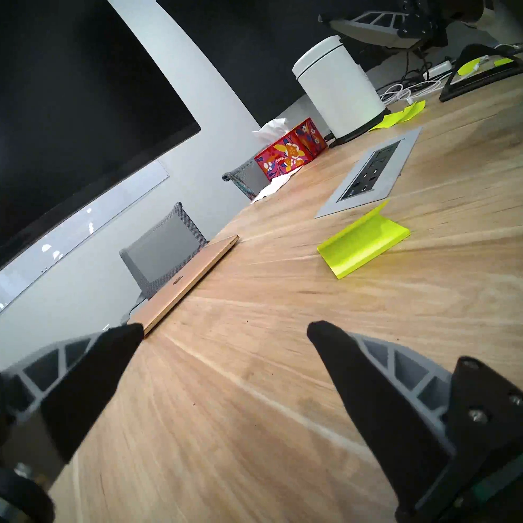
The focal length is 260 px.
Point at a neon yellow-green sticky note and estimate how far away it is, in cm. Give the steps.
Pixel: (372, 235)
Edges: (327, 264), (392, 221)
Apparent size = √((392 - 327)² + (264 - 221)²) = 78 px
Actual size ≈ 7.7 cm
Depth = focal length · actual size / apparent size = 260 · 7.7 / 78 = 25.7 cm
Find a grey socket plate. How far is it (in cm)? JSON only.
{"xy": [384, 184], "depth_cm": 32.9}
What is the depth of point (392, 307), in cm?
17.0
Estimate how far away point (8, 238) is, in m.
0.212
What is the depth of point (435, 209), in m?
0.216
